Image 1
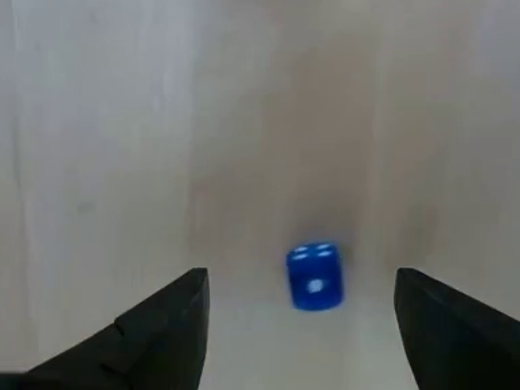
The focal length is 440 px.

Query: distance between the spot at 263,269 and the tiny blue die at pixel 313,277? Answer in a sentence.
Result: The estimated distance from the tiny blue die at pixel 313,277 to the spot at 263,269 is 1.4 centimeters.
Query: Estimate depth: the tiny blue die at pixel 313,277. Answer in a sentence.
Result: Measured from the camera, the tiny blue die at pixel 313,277 is 11.9 centimeters away.
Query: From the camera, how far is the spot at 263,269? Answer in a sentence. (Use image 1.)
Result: The distance from the camera to the spot at 263,269 comes out to 12.3 centimeters.
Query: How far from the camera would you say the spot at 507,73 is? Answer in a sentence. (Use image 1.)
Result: The distance from the camera to the spot at 507,73 comes out to 11.3 centimeters.
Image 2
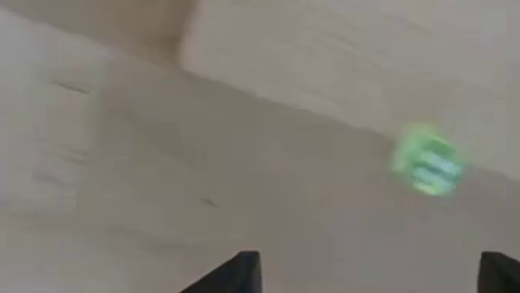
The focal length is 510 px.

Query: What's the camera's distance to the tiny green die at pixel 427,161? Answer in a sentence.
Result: The camera is separated from the tiny green die at pixel 427,161 by 14.4 centimeters.
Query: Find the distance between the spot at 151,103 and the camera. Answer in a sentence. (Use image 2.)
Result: Looking through the camera, the spot at 151,103 is about 13.4 centimeters away.
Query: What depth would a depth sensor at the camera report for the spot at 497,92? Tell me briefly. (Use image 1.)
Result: The spot at 497,92 sits 11.3 centimeters from the camera.
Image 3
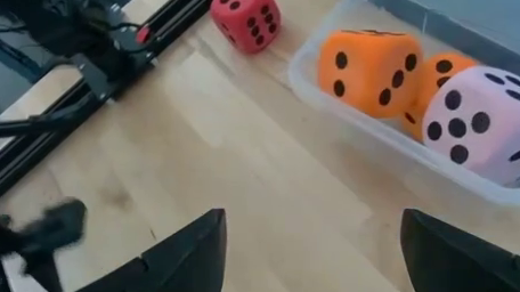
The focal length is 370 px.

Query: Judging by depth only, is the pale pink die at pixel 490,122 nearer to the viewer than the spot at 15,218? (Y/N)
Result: Y.
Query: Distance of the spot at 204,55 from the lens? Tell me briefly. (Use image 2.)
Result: The depth of the spot at 204,55 is 13.1 centimeters.
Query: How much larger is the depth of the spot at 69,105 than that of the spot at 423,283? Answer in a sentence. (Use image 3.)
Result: With the spot at 423,283 set to zero depth, the spot at 69,105 sits at 62.1 centimeters.
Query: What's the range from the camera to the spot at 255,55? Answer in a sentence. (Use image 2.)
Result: The camera sees the spot at 255,55 at a depth of 13.1 centimeters.
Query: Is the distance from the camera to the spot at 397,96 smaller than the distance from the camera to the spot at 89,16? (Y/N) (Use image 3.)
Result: Y.
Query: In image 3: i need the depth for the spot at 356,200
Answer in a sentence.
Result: The range from the camera to the spot at 356,200 is 44.7 centimeters.
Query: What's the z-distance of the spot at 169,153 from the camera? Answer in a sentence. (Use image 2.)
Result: The estimated depth of the spot at 169,153 from the camera is 13.9 centimeters.
